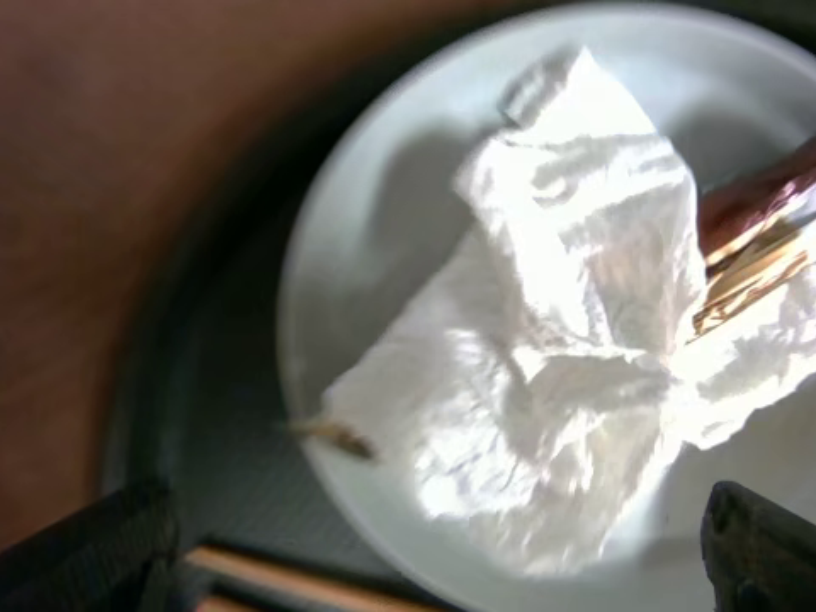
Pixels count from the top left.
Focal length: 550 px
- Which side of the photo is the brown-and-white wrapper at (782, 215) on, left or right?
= right
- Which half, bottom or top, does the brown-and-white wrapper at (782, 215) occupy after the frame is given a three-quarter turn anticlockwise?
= bottom
